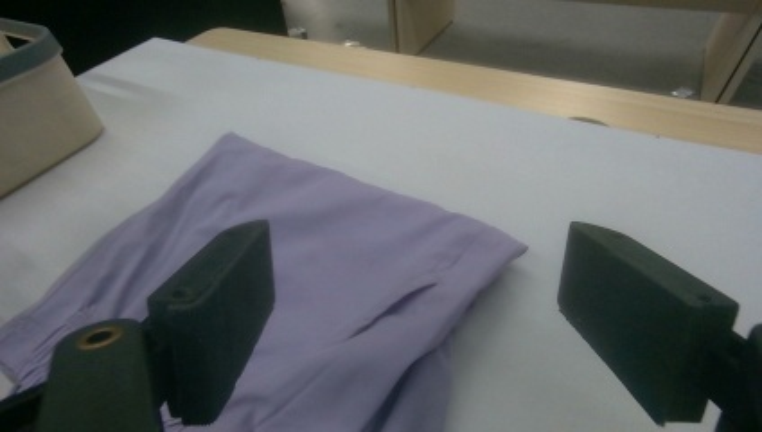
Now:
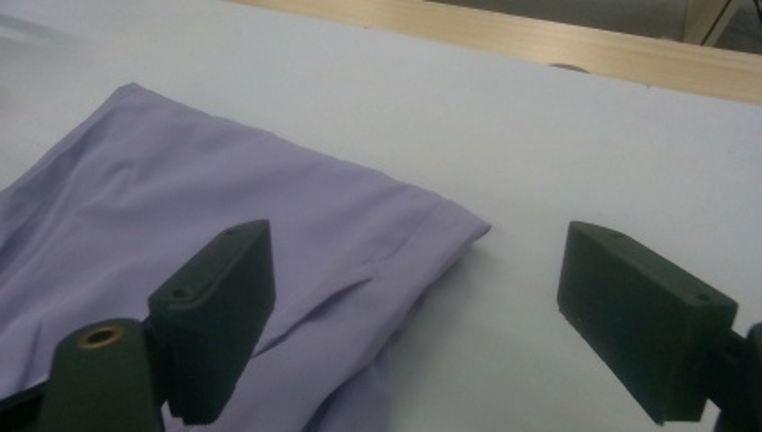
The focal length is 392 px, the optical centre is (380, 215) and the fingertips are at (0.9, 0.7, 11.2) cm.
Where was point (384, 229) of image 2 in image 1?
[441, 247]
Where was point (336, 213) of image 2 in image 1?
[400, 236]
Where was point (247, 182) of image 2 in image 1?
[325, 211]
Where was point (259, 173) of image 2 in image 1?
[335, 204]
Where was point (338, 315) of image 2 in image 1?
[411, 311]
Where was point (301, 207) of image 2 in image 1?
[370, 231]
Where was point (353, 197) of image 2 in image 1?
[413, 223]
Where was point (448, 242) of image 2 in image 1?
[494, 257]
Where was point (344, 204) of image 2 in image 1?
[406, 229]
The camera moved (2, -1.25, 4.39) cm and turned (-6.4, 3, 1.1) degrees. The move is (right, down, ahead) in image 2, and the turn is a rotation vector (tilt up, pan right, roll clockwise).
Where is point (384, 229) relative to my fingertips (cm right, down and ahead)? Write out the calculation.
Match in image 1: (441, 247)
Lens distortion: small
Without the rotation = (441, 247) rotated by (6.4, -3, -1.1) degrees = (420, 202)
Parallax in x = 420 - 384 = 36 px
Pixels from centre = 420 - 380 = 40 px
Depth = (focal length * move right - pixels from centre * move ahead) / parallax = (392 * 2 - 40 * 4.39) / 36 = (784 - 175.6) / 36 = 608.4 / 36 = 16.9 cm
Right of the camera = (x - centre x) * depth / focal length = (384 - 380) * 16.9 / 392 = 0.2 cm
Down from the camera = (y - centre y) * depth / focal length = (229 - 215) * 16.9 / 392 = 0.6 cm
From the fingertips = (right, down, depth) - fingertips = (0.2, 0.6, 16.9) - (0.9, 0.7, 11.2) = (-0.7, -0.1, 5.7) cm
Between the fingers? no
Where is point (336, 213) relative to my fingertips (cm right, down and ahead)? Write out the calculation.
Match in image 1: (400, 236)
Lens distortion: small
Without the rotation = (400, 236) rotated by (6.4, -3, -1.1) degrees = (379, 192)
Parallax in x = 379 - 336 = 43 px
Pixels from centre = 379 - 380 = -1 px
Depth = (focal length * move right - pixels from centre * move ahead) / parallax = (392 * 2 - (-1) * 4.39) / 43 = (784 - (-4.39)) / 43 = 788.39 / 43 = 18.3 cm
Right of the camera = (x - centre x) * depth / focal length = (336 - 380) * 18.3 / 392 = -2.1 cm
Down from the camera = (y - centre y) * depth / focal length = (213 - 215) * 18.3 / 392 = -0.1 cm
From the fingertips = (right, down, depth) - fingertips = (-2.1, -0.1, 18.3) - (0.9, 0.7, 11.2) = (-3.0, -0.8, 7.1) cm
Between the fingers? no
